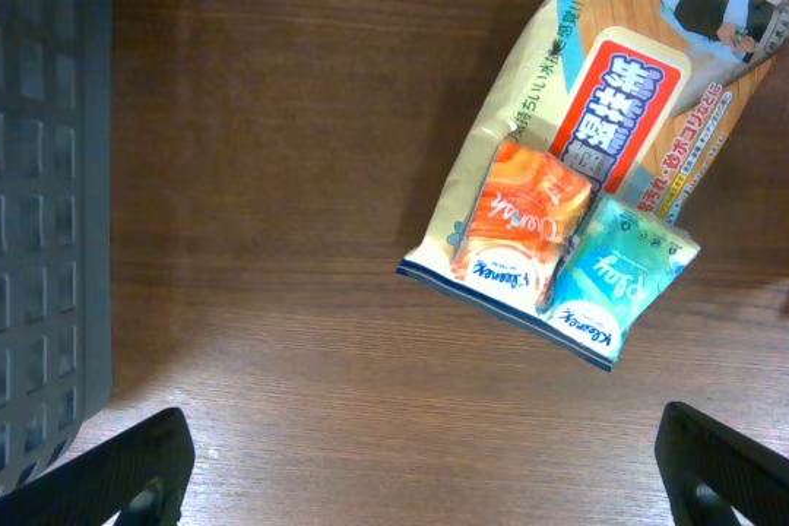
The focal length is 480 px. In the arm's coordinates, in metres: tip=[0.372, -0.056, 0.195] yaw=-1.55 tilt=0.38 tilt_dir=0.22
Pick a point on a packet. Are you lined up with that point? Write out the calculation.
Packet: at (633, 73)
Spot straight below the gripper: (451, 296)
Error right in the picture ≈ 0.092 m
Error up in the picture ≈ 0.120 m
Picture right, in the arm's axes = (cos(yaw), sin(yaw)) = (cos(-1.55), sin(-1.55)) = (0.021, -1.000)
Picture up, in the arm's axes = (-sin(yaw), cos(yaw)) = (1.000, 0.021)
Move = error right × picture right + error up × picture up = 0.092 × (0.021, -1.000) + 0.120 × (1.000, 0.021) = (0.122, -0.089) m
New position = tip + move = (0.372, -0.056) + (0.122, -0.089) = (0.494, -0.145) m
Distance to move = √(0.122² + (-0.089)²) = 0.151 m
Lined up (within 0.02 m)? 0.151 ≥ 0.02, so no
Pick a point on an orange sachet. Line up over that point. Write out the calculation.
Orange sachet: at (532, 203)
Spot straight below the gripper: (451, 296)
Error right in the picture ≈ 0.041 m
Error up in the picture ≈ 0.053 m
Picture right, in the arm's axes = (cos(yaw), sin(yaw)) = (cos(-1.55), sin(-1.55)) = (0.021, -1.000)
Picture up, in the arm's axes = (-sin(yaw), cos(yaw)) = (1.000, 0.021)
Move = error right × picture right + error up × picture up = 0.041 × (0.021, -1.000) + 0.053 × (1.000, 0.021) = (0.054, -0.040) m
New position = tip + move = (0.372, -0.056) + (0.054, -0.040) = (0.426, -0.096) m
Distance to move = √(0.054² + (-0.040)²) = 0.067 m
Lined up before moving (within 0.02 m)? 0.067 ≥ 0.02, so no
